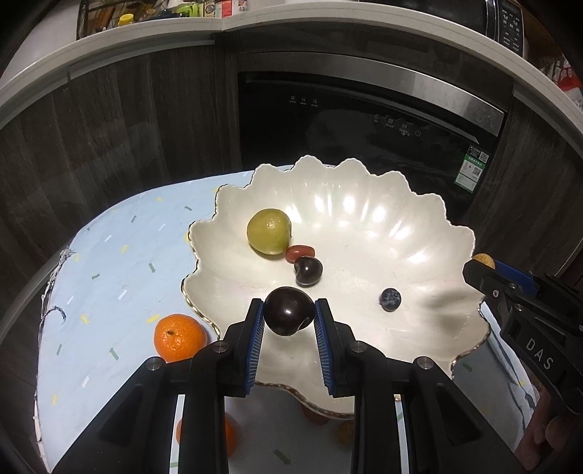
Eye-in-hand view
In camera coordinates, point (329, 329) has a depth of 3.4 in.
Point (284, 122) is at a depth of 18.5 in.
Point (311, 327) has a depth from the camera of 7.3 in.
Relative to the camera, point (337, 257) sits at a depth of 9.6 in.
